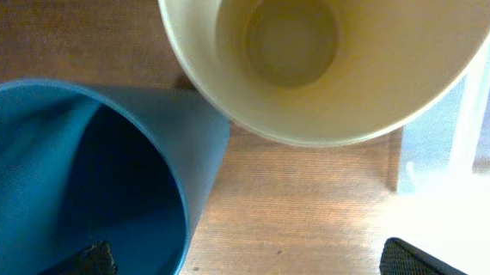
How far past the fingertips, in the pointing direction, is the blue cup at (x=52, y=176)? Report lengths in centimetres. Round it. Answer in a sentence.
The fingertips would come level with the blue cup at (x=52, y=176) after a forward move of 5 cm.
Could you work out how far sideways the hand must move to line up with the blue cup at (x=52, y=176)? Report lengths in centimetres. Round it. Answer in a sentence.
Relative to the jaws, the side-to-side position of the blue cup at (x=52, y=176) is 10 cm left.
